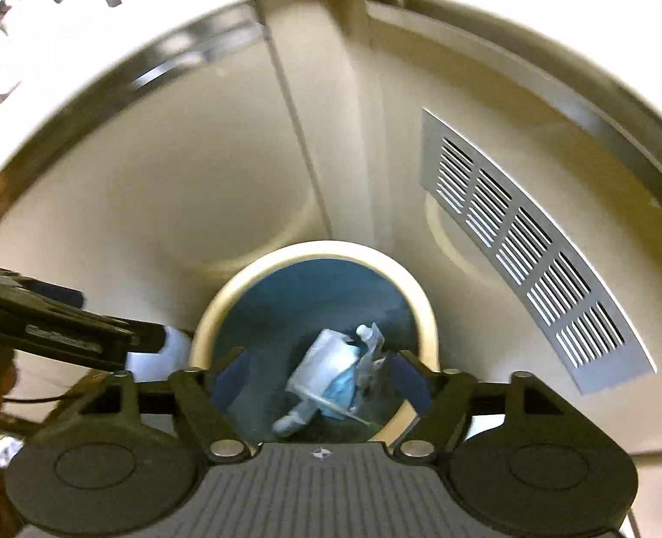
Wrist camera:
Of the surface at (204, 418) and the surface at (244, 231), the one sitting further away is the surface at (244, 231).
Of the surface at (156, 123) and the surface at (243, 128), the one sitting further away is the surface at (243, 128).
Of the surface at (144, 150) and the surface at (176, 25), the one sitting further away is the surface at (144, 150).
